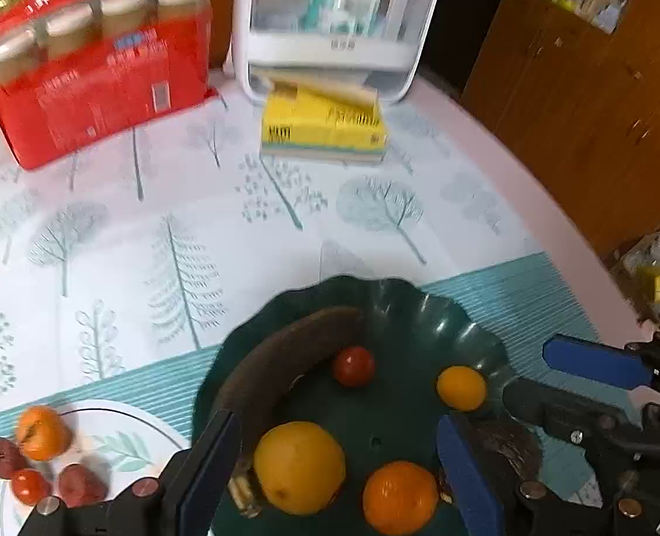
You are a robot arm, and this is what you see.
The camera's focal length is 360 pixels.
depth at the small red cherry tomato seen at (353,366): 22 cm
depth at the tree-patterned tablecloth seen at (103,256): 28 cm
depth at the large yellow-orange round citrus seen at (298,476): 16 cm
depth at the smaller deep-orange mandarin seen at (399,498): 16 cm
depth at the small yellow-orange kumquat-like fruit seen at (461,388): 22 cm
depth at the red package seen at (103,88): 33 cm
